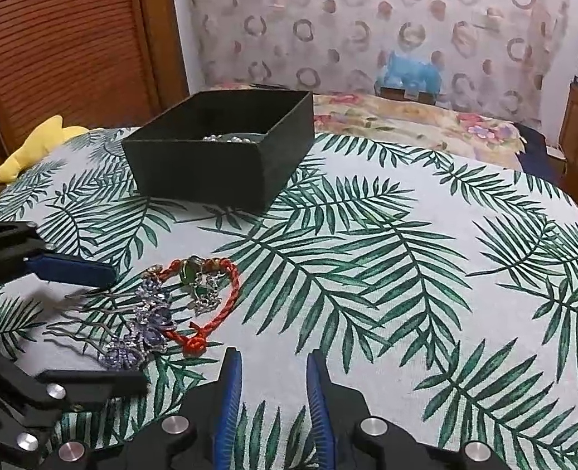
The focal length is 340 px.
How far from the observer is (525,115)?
5.197ft

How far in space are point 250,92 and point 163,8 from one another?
2.101 meters

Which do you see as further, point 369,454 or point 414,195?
point 414,195

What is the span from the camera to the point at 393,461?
0.061 meters

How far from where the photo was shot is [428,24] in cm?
156.9

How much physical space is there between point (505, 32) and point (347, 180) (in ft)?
6.316

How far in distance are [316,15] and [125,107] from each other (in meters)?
1.268

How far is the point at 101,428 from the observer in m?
0.132

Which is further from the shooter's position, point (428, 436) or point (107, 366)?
point (107, 366)

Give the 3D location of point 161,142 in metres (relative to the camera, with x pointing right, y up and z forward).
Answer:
(-0.095, 0.072, 0.243)

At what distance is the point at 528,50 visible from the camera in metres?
1.360

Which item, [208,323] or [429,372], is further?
[208,323]

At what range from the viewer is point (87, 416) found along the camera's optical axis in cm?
13.6

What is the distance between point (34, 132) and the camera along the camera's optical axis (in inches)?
24.48

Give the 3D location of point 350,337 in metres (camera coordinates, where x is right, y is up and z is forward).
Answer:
(0.032, -0.052, 0.169)

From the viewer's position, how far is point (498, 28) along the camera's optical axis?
1.382 metres

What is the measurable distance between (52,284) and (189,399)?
19.5 centimetres

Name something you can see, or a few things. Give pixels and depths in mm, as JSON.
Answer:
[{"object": "bed", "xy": [416, 120], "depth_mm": 1162}]
